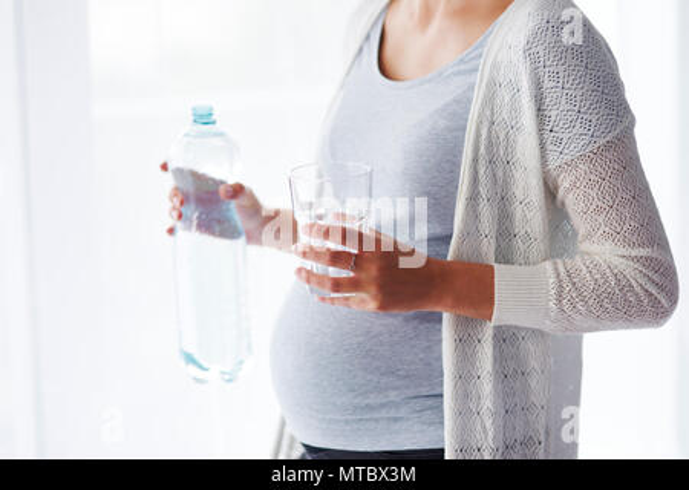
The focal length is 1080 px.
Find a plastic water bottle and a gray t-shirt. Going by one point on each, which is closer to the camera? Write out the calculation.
Plastic water bottle: pixel (208, 253), depth ≈ 132.1 cm
Gray t-shirt: pixel (360, 346), depth ≈ 114.3 cm
Compare the depths: 114.3 < 132.1
Closer to the camera: gray t-shirt
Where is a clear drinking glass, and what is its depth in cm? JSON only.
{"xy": [329, 205], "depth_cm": 108.5}
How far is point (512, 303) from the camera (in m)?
1.03
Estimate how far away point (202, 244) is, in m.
1.31
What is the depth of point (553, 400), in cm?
115.0
